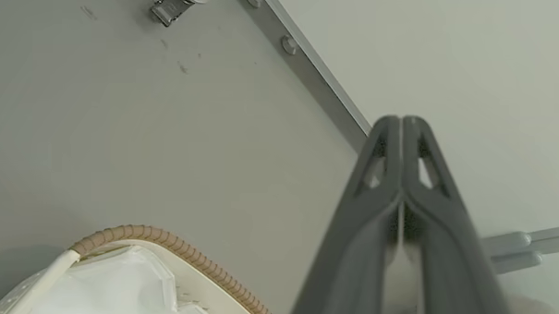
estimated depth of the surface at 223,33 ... 72 cm.
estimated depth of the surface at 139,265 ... 42 cm.
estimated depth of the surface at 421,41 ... 64 cm.
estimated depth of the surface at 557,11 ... 53 cm.
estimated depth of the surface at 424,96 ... 71 cm.
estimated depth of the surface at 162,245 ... 41 cm.
